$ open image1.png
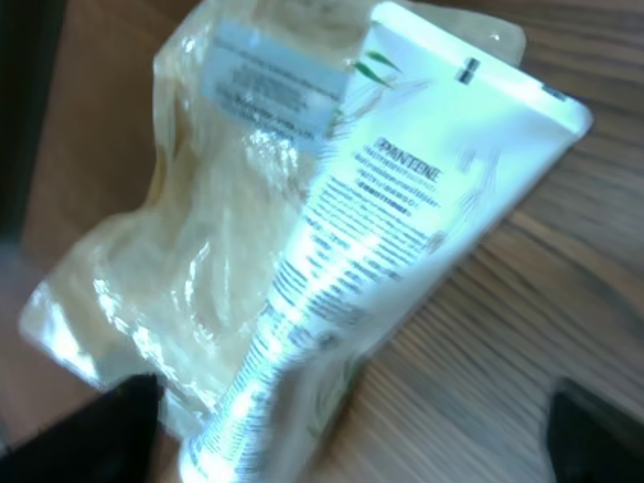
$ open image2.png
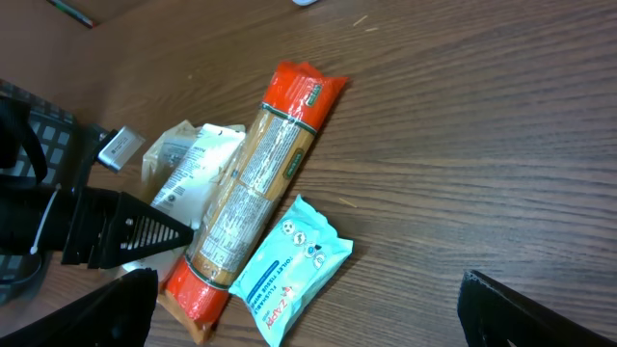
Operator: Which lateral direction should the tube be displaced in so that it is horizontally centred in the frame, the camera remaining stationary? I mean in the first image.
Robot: Left.
